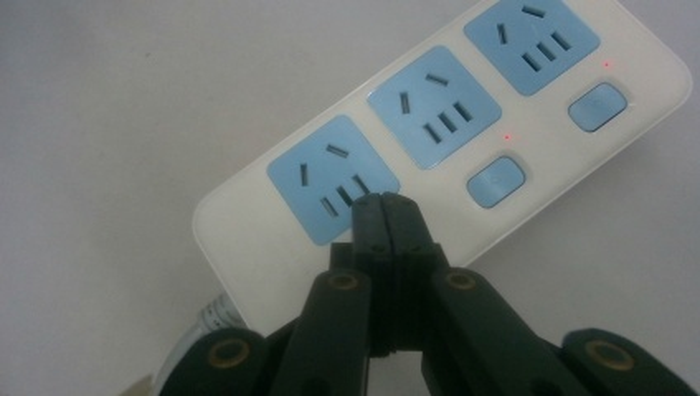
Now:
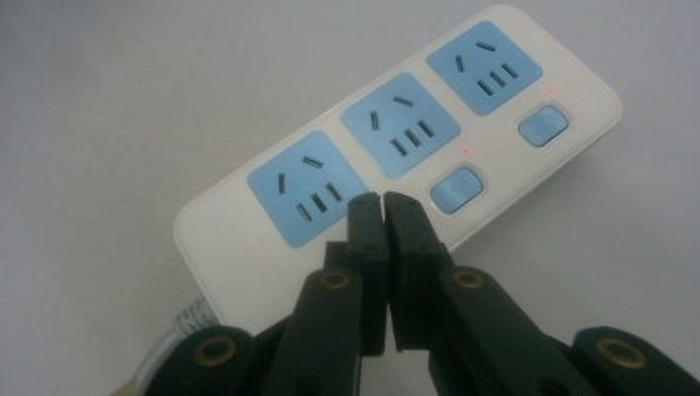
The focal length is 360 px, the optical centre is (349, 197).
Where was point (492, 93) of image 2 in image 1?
[539, 68]
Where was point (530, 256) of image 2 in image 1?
[570, 247]
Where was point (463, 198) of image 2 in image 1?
[503, 191]
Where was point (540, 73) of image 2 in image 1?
[597, 43]
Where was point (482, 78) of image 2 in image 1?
[528, 50]
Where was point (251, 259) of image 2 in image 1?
[275, 257]
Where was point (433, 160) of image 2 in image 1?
[470, 148]
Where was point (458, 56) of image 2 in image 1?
[500, 25]
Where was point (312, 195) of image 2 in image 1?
[338, 188]
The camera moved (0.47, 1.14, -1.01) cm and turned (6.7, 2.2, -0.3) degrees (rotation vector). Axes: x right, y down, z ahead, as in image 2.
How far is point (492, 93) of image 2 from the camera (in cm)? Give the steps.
In image 1: (539, 68)
Lens distortion: small
With the camera's turn undone = (539, 68) rotated by (-6.7, -2.2, 0.3) degrees = (516, 117)
Parallax in x = 516 - 492 = 24 px
Pixels from centre = 516 - 349 = 167 px
Depth = (focal length * move right - pixels from centre * move ahead) / parallax = (360 * 0.47 - 167 * (-1.01)) / 24 = (169.2 - (-168.67)) / 24 = 337.87 / 24 = 14.1 cm
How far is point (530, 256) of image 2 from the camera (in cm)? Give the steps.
In image 1: (570, 247)
Lens distortion: small
With the camera's turn undone = (570, 247) rotated by (-6.7, -2.2, 0.3) degrees = (556, 290)
Parallax in y = 290 - 256 = 34 px
Pixels from centre = 290 - 197 = 93 px
Depth = (focal length * move down - pixels from centre * move ahead) / parallax = (360 * 1.14 - 93 * (-1.01)) / 34 = (410.4 - (-93.93)) / 34 = 504.33 / 34 = 14.8 cm
